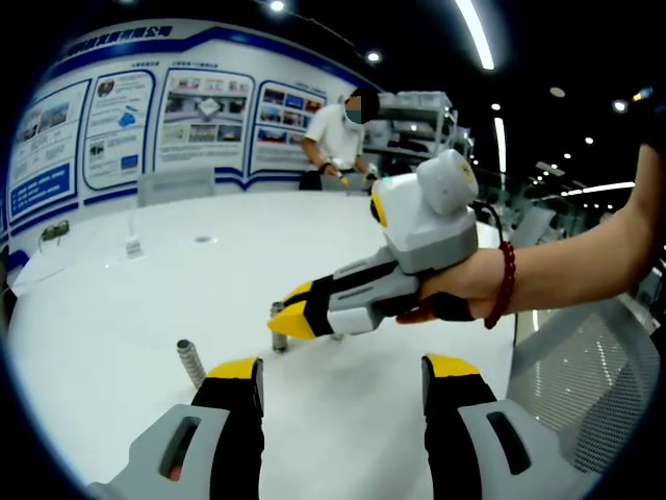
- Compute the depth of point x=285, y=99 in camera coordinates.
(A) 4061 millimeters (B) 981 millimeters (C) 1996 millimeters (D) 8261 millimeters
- C
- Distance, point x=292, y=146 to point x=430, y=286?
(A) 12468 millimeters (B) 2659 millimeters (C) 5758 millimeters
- B
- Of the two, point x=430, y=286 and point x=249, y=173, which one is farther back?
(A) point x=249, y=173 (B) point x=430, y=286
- A
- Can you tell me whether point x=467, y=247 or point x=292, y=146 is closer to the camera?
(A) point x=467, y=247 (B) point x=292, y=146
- A
